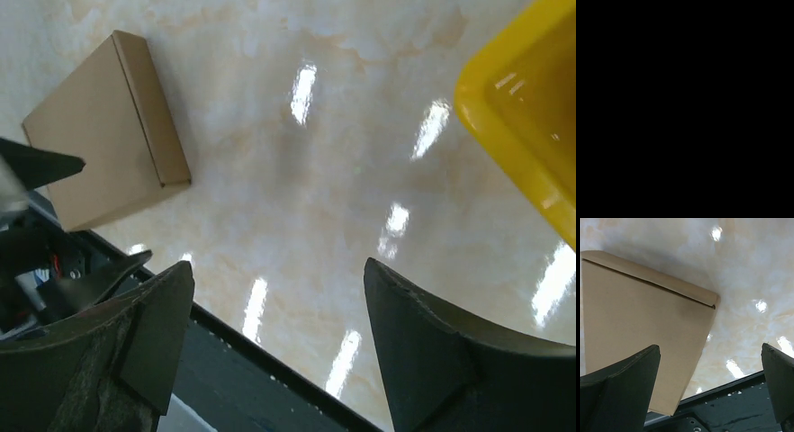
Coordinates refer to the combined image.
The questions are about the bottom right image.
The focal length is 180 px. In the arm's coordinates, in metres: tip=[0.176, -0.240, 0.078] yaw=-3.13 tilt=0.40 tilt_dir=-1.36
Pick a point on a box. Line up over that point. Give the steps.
Box: at (639, 331)
Spot straight below the gripper: (713, 328)
Offset right in the picture: about -0.080 m
Offset up in the picture: about -0.005 m
Picture right, in the arm's axes = (cos(yaw), sin(yaw)) = (cos(-3.13), sin(-3.13)) = (-1.000, -0.012)
Picture up, in the arm's axes = (-sin(yaw), cos(yaw)) = (0.012, -1.000)
Move = offset right * picture right + offset up * picture up = -0.080 * (-1.000, -0.012) + (-0.005) * (0.012, -1.000) = (0.080, 0.006) m
Goal = tip + move = (0.176, -0.240) + (0.080, 0.006) = (0.256, -0.234) m
Distance to move = sqrt(0.080^2 + 0.006^2) = 0.080 m
Lined up already (within 0.02 m)? 0.080 >= 0.02, so no
